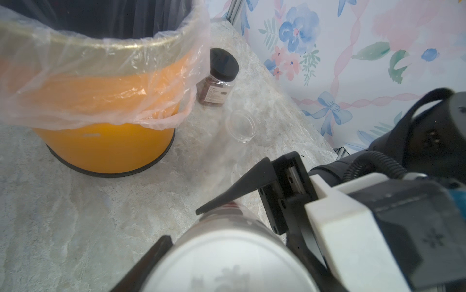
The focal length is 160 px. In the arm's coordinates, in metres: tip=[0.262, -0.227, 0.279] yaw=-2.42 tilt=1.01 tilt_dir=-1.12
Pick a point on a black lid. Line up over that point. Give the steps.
Black lid: pixel (224, 64)
Where the gripper would land: (174, 241)
Gap right in the image ≈ 0.048 m
Gap up in the image ≈ 0.352 m
Image right, in the arm's axes = (cos(yaw), sin(yaw)) = (cos(-2.42), sin(-2.42)) = (-0.751, -0.661)
Image up, in the arm's axes = (-sin(yaw), cos(yaw)) = (0.661, -0.751)
Move = gap right × image right + gap up × image up = 0.048 × (-0.751, -0.661) + 0.352 × (0.661, -0.751) = (0.197, -0.296) m
Goal = tip + move = (0.262, -0.227) + (0.197, -0.296) = (0.459, -0.523) m
Length of the move = √(0.197² + (-0.296)²) = 0.356 m
Lined up before moving (within 0.02 m)? 0.356 ≥ 0.02, so no
